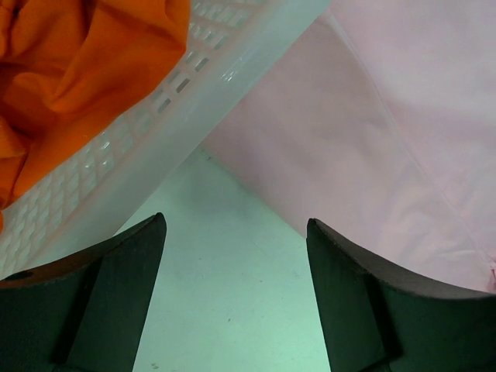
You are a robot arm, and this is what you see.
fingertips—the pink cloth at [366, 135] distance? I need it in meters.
roughly 0.154m
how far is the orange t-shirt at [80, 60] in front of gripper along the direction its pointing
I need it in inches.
Around 1.6in forward.
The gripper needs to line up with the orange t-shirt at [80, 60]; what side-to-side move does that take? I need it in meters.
0.066m to the left, more or less.
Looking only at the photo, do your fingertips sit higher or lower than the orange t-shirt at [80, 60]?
In the photo, the fingertips appear lower than the orange t-shirt at [80, 60].
